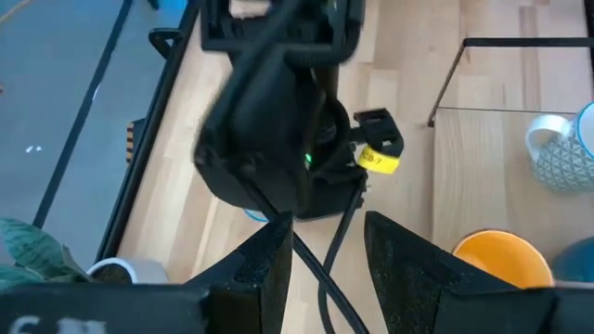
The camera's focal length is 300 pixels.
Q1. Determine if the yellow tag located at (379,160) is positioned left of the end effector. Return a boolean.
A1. false

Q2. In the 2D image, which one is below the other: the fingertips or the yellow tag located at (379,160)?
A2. the fingertips

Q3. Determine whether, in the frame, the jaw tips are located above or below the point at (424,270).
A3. above

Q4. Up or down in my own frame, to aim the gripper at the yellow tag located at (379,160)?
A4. down

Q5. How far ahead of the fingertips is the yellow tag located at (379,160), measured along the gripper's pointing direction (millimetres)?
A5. 172 mm

